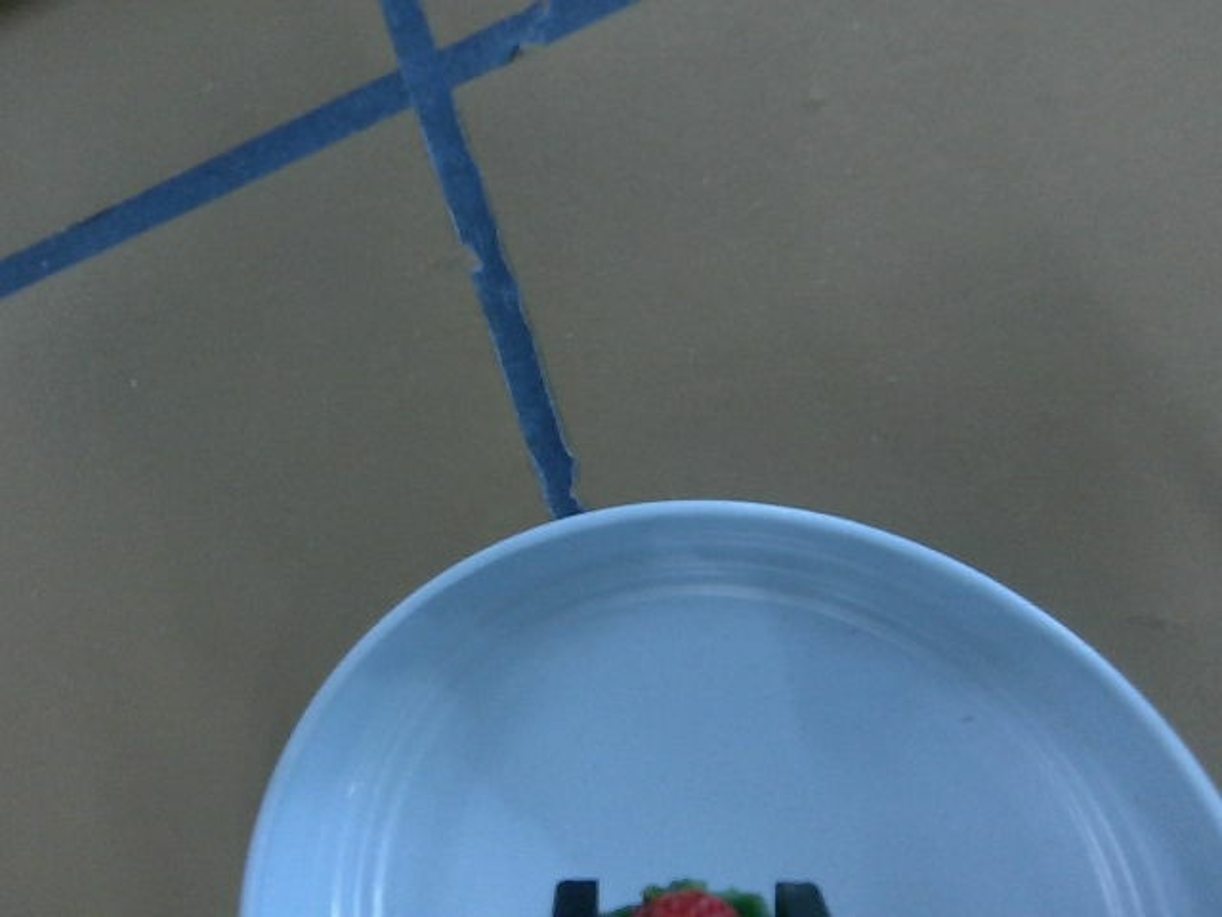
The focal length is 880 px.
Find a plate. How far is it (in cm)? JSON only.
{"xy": [745, 696], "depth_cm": 18.4}
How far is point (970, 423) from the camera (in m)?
0.179
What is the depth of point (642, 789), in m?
0.189
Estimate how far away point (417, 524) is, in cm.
20.6
